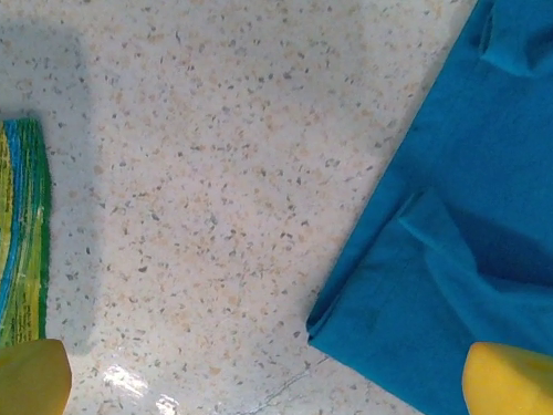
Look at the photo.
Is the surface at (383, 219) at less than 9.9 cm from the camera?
No
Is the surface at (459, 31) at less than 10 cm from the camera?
No
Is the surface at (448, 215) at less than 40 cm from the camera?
Yes
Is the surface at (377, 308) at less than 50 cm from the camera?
Yes
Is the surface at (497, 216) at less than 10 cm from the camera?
No
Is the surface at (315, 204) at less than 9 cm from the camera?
No
